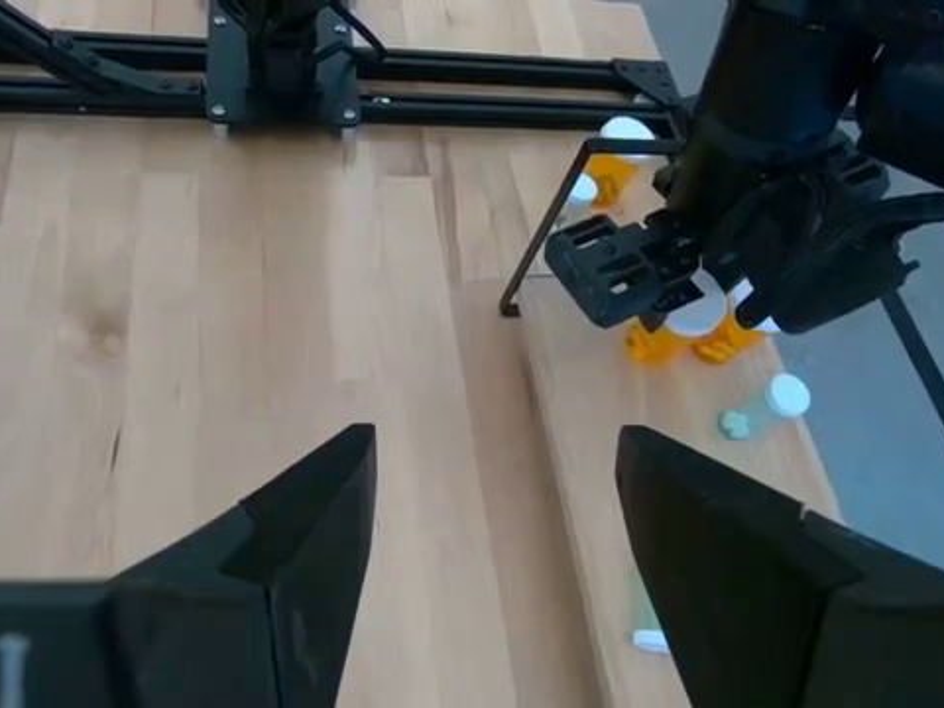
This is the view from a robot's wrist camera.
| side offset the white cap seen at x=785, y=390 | Right 20.8 cm |
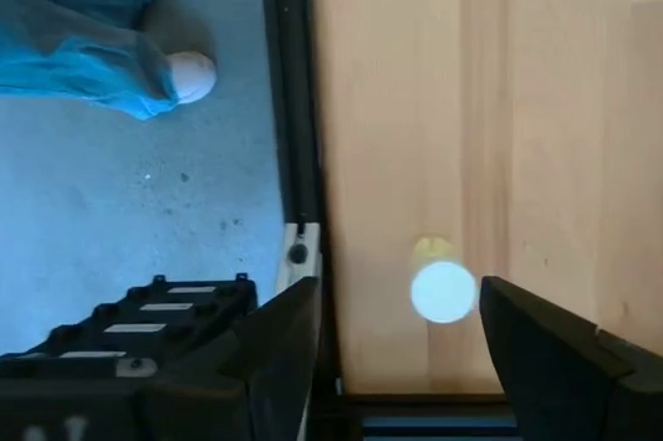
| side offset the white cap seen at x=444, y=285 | Right 1.9 cm |
